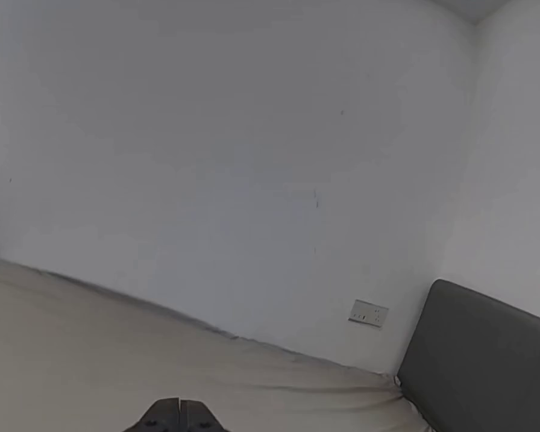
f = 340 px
Q: The spot at pixel <150, 399> and the spot at pixel <433, 100>: which is further from the camera?
A: the spot at pixel <433, 100>
Q: Check: the spot at pixel <163, 140> nearer than 2.6 meters to camera?
A: yep
Q: Need depth of the spot at pixel <9, 330> from the camera.
A: 0.75 meters
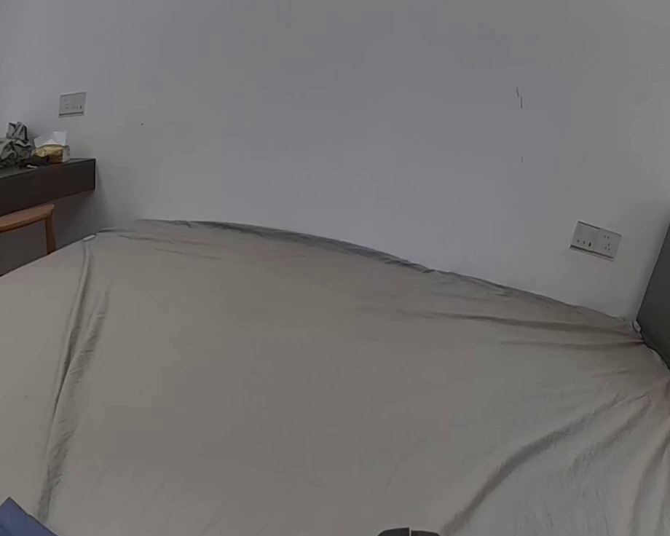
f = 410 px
Q: The spot at pixel <483, 35> and the spot at pixel <246, 77>: which is further from the camera?
A: the spot at pixel <246, 77>
Q: Check: the spot at pixel <586, 70> nearer than 0.54 meters to camera?
A: nope
Q: Need depth of the spot at pixel <132, 263> from the camera.
A: 1.14 meters
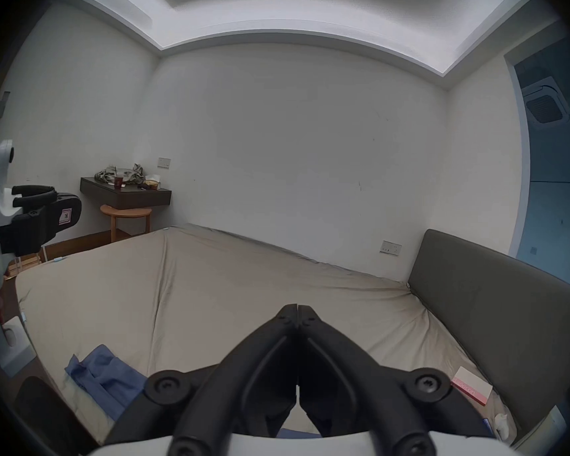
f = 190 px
Q: The spot at pixel <187, 188> and the spot at pixel <372, 139>: which is further from the camera?
A: the spot at pixel <187, 188>
Q: Check: the spot at pixel <337, 151> nearer than 1 meter to camera?
A: nope
Q: Need depth of the spot at pixel <418, 226> from the camera.
A: 1.31 meters
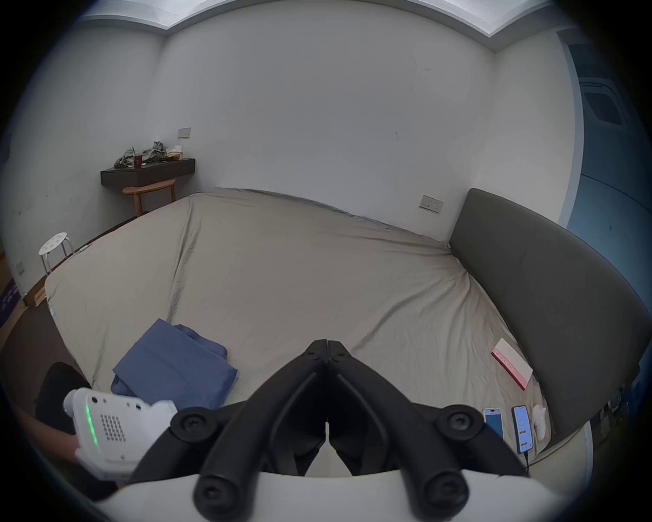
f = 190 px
Q: Check: the spot at pixel <300, 158> nearer than 0.8 meters to camera?
A: nope
Q: Need depth of the spot at pixel <378, 222> from the camera.
A: 1.36 meters
